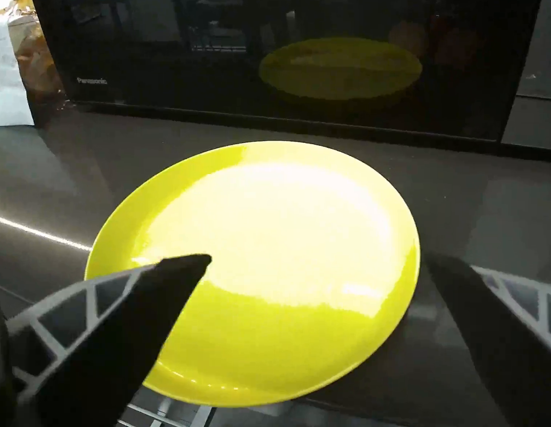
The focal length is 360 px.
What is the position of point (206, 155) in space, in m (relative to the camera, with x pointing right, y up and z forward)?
(-0.053, 0.043, 0.266)

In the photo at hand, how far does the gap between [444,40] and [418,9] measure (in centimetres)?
2.8

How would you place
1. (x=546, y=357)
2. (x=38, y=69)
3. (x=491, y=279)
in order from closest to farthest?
(x=546, y=357) → (x=491, y=279) → (x=38, y=69)

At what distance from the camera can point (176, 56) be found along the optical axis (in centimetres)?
28.9

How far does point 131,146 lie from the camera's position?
321 millimetres

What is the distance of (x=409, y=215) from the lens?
0.197m

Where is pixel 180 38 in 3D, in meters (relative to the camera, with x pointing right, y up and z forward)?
(-0.080, 0.141, 0.276)

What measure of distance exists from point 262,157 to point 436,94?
0.140m

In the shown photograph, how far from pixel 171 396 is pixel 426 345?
0.117m

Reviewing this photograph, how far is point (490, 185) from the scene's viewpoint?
239 millimetres

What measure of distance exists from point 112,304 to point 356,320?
0.415 feet

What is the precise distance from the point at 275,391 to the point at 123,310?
0.099m

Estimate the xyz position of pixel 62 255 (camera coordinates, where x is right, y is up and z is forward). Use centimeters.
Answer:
(-13.9, -2.9, 23.2)

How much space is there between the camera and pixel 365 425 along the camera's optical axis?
15.3cm

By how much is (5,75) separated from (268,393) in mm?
414

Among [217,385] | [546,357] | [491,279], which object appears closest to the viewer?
[546,357]

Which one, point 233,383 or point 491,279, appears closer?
point 491,279

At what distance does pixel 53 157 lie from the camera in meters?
0.319

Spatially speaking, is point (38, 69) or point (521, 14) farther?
point (38, 69)

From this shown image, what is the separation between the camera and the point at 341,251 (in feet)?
0.690

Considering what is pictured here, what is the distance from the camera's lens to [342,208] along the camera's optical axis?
0.766ft

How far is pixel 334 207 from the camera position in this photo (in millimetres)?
235

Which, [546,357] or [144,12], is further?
[144,12]
